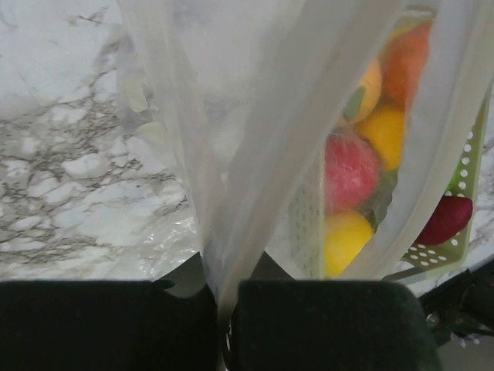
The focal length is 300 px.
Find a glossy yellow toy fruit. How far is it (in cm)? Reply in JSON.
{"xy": [349, 231], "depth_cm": 33.2}
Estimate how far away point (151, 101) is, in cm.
28.8
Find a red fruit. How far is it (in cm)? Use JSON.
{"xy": [451, 216], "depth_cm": 33.9}
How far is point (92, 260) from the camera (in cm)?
30.5
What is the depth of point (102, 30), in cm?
26.1
